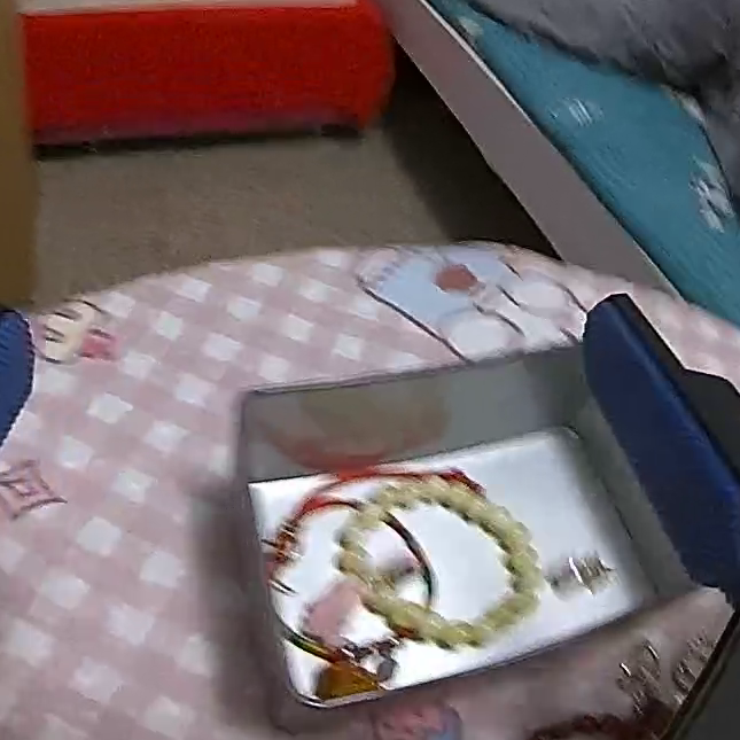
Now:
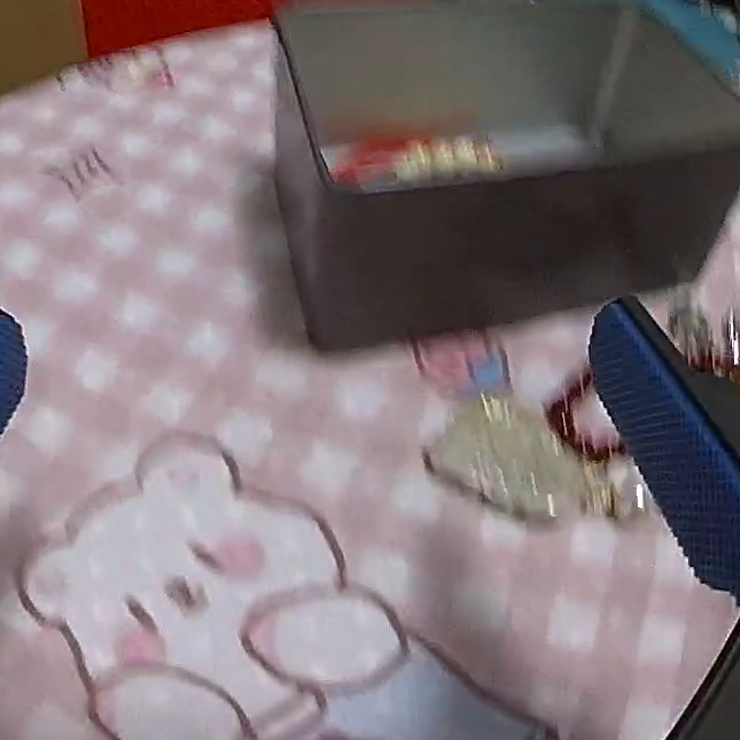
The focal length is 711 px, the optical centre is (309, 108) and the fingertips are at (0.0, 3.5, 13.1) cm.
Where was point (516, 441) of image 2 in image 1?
out of view
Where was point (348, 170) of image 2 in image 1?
[309, 499]
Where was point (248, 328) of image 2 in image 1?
[209, 704]
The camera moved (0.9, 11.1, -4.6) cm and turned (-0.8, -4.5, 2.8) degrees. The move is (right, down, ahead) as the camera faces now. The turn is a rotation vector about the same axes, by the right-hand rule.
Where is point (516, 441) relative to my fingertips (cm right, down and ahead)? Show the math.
In image 1: out of view, so can't triangulate
Estimated depth ≈ 17.2 cm
Right of the camera ≈ 5.6 cm
Down from the camera ≈ 9.0 cm
From the fingertips = (right, down, depth) − fingertips = (5.6, 9.0, 17.2) − (0.0, 3.5, 13.1) = (5.6, 5.5, 4.1) cm
Is that point where the fingertips would close? no
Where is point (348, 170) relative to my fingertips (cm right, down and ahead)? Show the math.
In image 1: (309, 499)
Lens distortion: too large to triangulate
Estimated depth ≈ 25.7 cm
Right of the camera = (x − centre x) × depth ÷ focal length = (348 − 309) × 25.7 ÷ 711 = 1.4 cm
Down from the camera = (y − centre y) × depth ÷ focal length = (170 − 108) × 25.7 ÷ 711 = 2.2 cm
From the fingertips = (right, down, depth) − fingertips = (1.4, 2.2, 25.7) − (0.0, 3.5, 13.1) = (1.4, -1.3, 12.6) cm
Is that point where the fingertips would close? no
